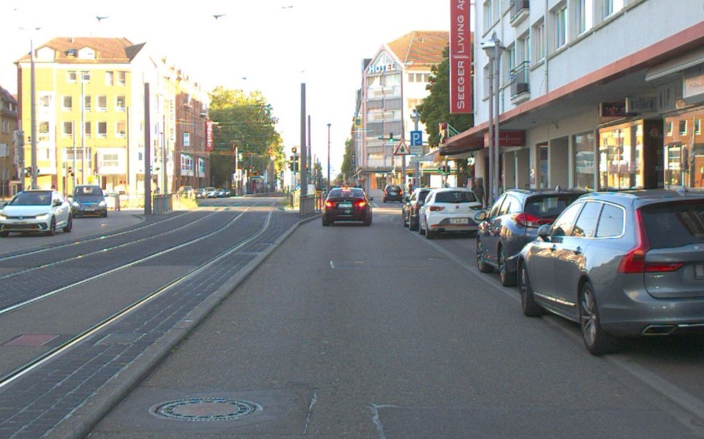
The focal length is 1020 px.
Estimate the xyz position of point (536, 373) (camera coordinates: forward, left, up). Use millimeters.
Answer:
(8549, -1543, -1229)

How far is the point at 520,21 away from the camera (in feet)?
121

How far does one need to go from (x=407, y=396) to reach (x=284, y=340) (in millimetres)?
3009

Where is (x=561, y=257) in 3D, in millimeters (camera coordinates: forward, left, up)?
(10738, -2208, -388)

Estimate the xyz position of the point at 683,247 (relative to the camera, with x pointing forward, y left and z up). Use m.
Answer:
(8.64, -2.82, -0.23)

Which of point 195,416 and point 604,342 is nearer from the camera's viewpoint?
point 195,416

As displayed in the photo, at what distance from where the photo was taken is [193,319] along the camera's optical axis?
11336mm

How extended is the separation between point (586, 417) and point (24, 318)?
277 inches

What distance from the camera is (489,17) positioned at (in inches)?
1860

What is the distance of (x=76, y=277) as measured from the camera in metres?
16.9

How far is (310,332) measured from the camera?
10934 mm

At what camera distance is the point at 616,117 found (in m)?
22.6

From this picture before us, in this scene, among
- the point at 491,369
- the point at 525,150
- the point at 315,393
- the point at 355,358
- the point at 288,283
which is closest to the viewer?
the point at 315,393

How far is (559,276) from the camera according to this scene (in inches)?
431

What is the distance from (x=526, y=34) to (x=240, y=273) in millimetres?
22531

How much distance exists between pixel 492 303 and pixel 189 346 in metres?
5.18

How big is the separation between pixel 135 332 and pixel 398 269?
949 centimetres

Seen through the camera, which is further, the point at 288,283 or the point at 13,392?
the point at 288,283

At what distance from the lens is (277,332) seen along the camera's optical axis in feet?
35.6

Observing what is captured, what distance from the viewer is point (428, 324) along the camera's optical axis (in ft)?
38.1

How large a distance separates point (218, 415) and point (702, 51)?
10754mm

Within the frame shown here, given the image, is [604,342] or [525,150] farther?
[525,150]

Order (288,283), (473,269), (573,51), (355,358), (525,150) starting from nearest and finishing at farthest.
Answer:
(355,358), (288,283), (473,269), (573,51), (525,150)
